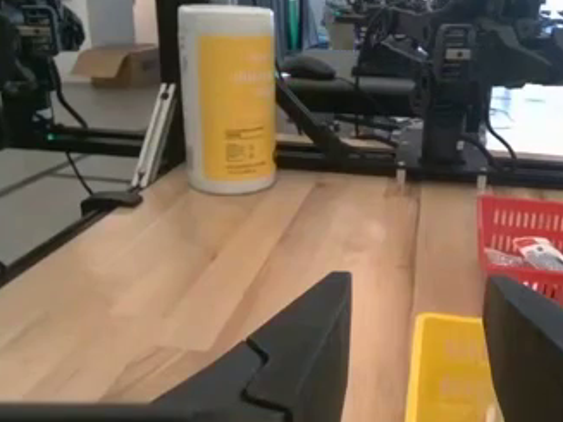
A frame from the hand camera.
1. What depth would a depth sensor at the camera report for pixel (x=143, y=304)? Tell me briefly.
It's 0.467 m away.
2. Find the depth of pixel (x=12, y=133). Tell me briefly.
That's 0.867 m.
3. the depth at pixel (x=481, y=64)? Tell me briefly.
Looks like 0.538 m.
4. quick q: pixel (x=398, y=414) under 0.77 m from the cam?
yes
5. How far does the camera sit from pixel (x=88, y=243)? Tell me briefly.
It's roughly 0.572 m from the lens.
6. Where along the depth axis is pixel (x=191, y=291), counting from the camera? Tell me briefly.
Estimated at 0.482 m.
7. Tell me the distance between the camera and pixel (x=384, y=142). Tell me briefly.
About 0.858 m.
